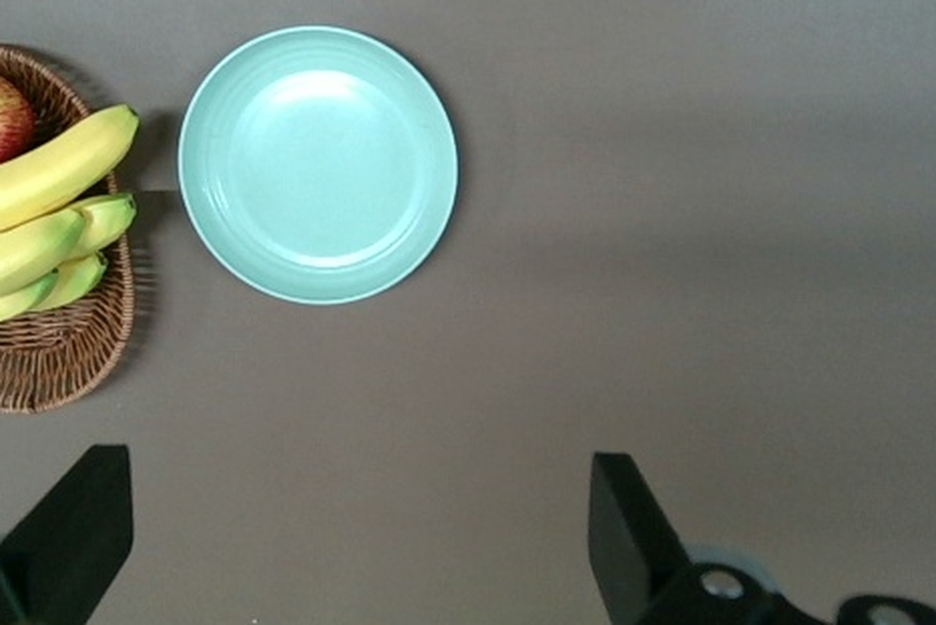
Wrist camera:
(1) Would a ruler show the pale mint-green plate as wider than 400 mm?
Solution: nope
(2) What depth would a depth sensor at the camera report for the pale mint-green plate (millimetres)?
Solution: 568 mm
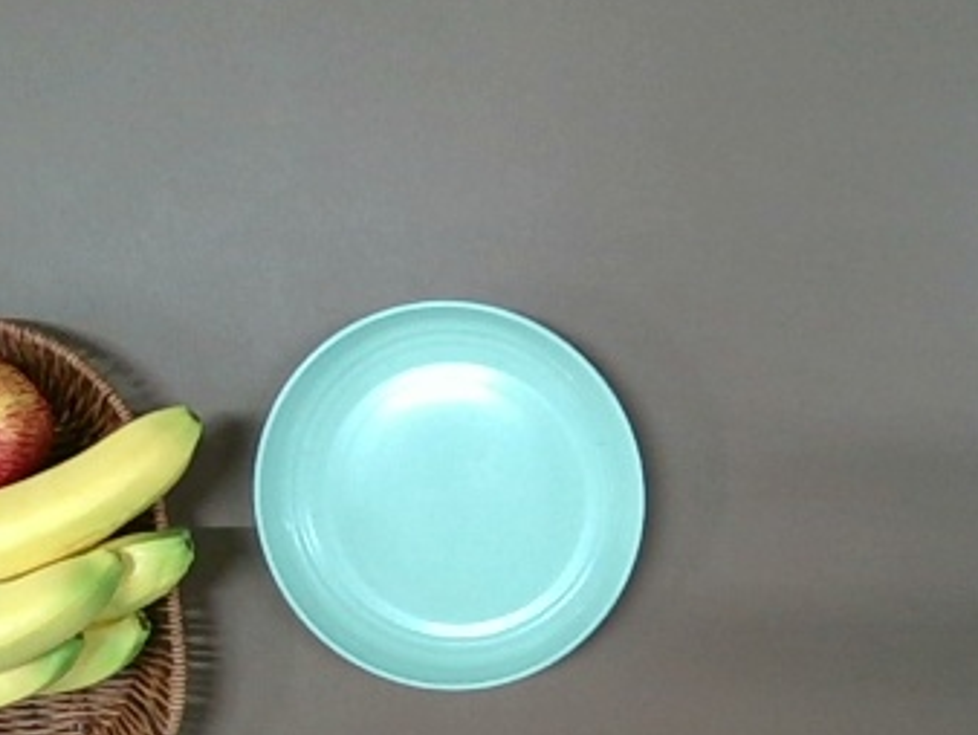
(3) What depth would a depth sensor at the camera report for the pale mint-green plate (millimetres)?
Solution: 584 mm
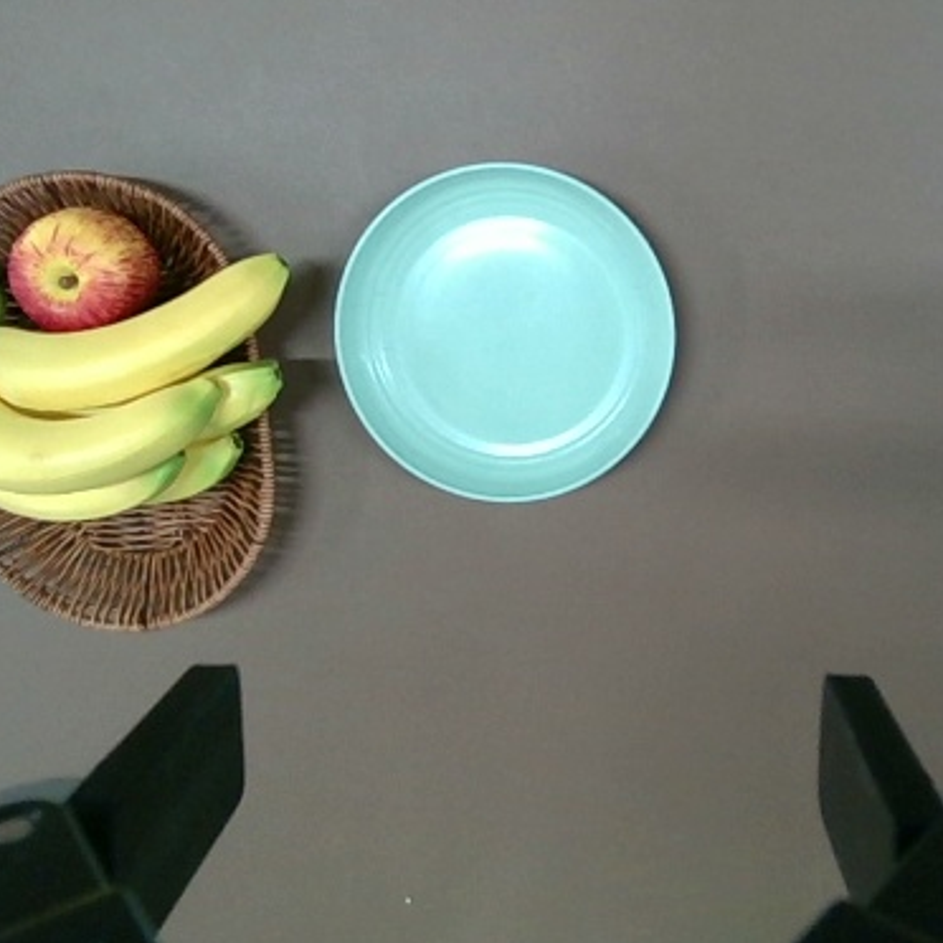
(4) What depth would a depth sensor at the camera report for the pale mint-green plate (millimetres)?
Solution: 589 mm
